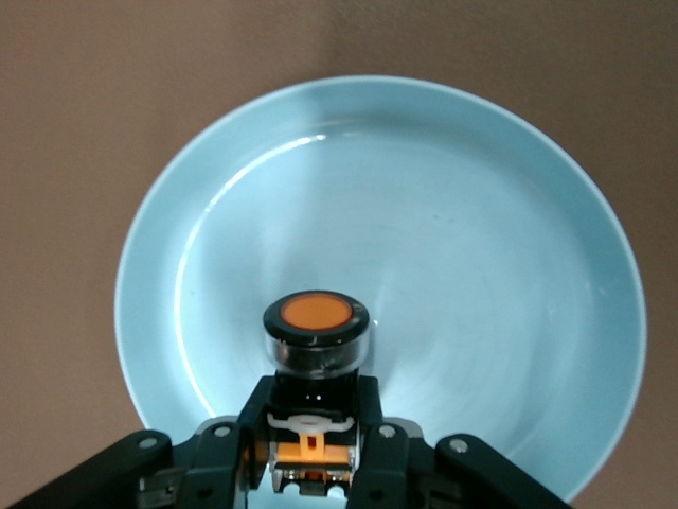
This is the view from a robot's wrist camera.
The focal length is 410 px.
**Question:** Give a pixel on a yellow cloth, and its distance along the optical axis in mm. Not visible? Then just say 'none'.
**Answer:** none

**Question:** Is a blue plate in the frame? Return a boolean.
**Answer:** true

